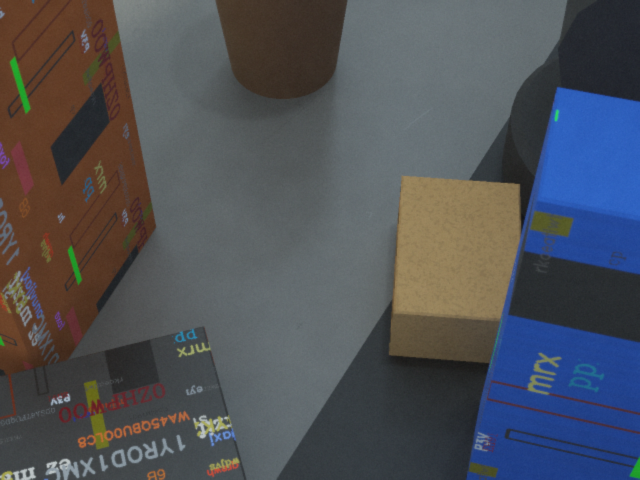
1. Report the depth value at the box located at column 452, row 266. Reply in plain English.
It's roughly 427 mm from the lens.
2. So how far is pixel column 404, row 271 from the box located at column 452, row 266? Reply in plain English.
Straight line: 19 mm.
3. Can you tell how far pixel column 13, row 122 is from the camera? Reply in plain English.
Roughly 344 mm.
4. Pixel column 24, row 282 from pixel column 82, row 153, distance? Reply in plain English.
Approximately 50 mm.
